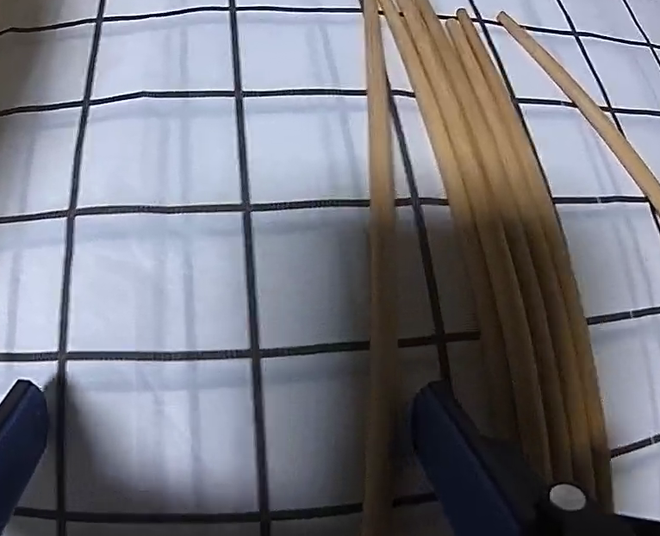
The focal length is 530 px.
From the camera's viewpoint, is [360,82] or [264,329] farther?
[360,82]

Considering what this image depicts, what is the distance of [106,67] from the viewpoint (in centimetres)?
14.7

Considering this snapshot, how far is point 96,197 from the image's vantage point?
0.13 m

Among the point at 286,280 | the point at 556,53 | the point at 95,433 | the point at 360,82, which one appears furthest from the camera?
the point at 556,53

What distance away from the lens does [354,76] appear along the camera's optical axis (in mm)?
159

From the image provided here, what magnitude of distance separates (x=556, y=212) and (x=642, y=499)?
9.1 cm

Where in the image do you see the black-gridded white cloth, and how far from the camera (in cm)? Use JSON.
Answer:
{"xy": [164, 151], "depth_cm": 13.9}

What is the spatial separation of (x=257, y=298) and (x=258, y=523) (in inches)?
2.12

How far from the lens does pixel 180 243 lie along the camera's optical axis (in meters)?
0.13

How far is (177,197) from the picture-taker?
5.29 inches

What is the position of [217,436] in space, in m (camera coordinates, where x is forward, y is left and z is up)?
(0.114, 0.025, -0.039)

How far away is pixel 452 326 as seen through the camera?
0.13 meters

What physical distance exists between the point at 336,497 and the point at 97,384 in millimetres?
62

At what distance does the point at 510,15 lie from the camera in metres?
0.18

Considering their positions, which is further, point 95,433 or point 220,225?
point 220,225

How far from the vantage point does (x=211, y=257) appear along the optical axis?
0.13 metres

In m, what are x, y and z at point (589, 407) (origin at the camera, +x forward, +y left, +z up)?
(0.129, -0.072, -0.038)

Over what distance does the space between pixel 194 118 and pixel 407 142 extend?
0.206ft
